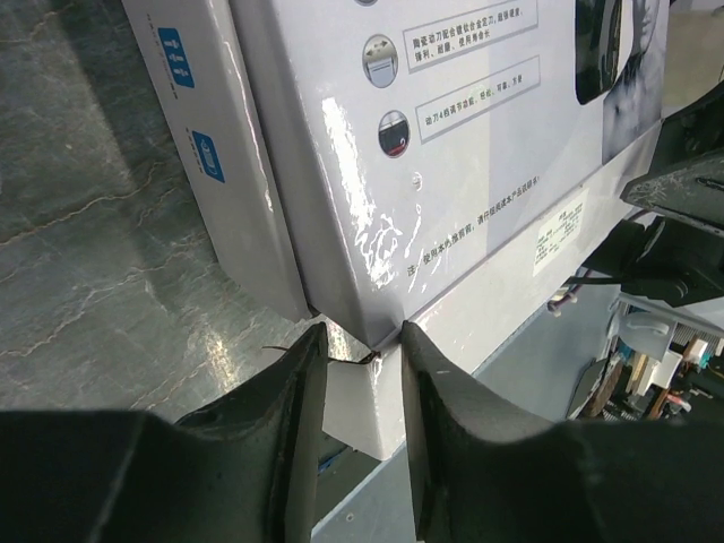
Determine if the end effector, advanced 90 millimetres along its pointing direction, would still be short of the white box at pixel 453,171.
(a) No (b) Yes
a
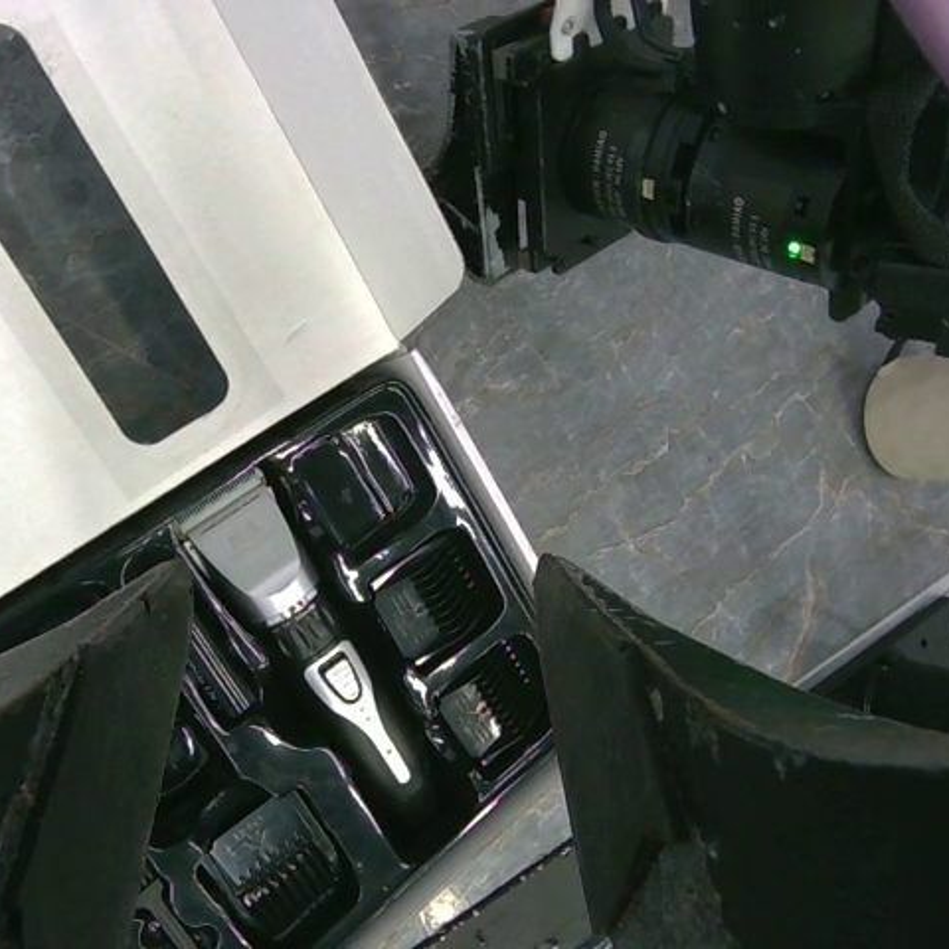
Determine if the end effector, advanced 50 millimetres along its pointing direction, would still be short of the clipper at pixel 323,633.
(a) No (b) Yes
b
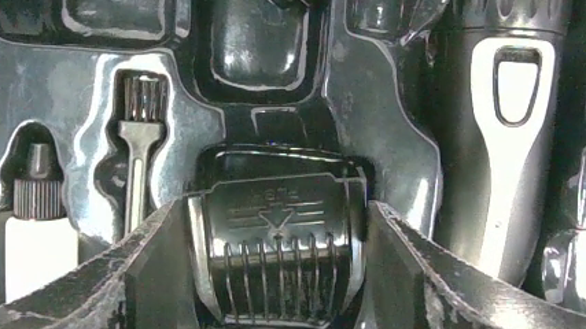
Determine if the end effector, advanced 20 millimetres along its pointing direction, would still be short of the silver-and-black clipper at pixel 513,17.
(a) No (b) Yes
b
